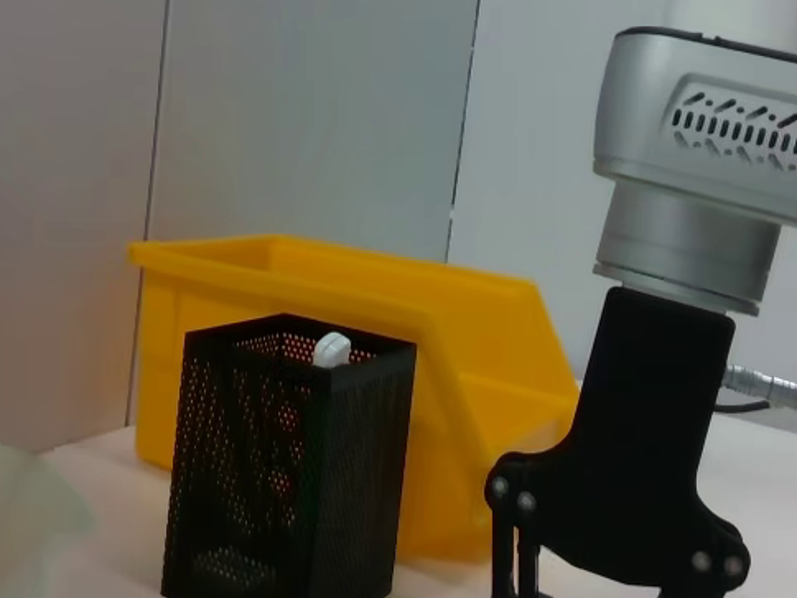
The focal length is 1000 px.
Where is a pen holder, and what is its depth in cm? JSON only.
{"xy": [292, 447], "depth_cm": 37.9}
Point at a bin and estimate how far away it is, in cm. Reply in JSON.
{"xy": [496, 392], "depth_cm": 57.1}
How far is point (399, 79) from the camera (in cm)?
83.2
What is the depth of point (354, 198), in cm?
79.8
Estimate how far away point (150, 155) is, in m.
0.60
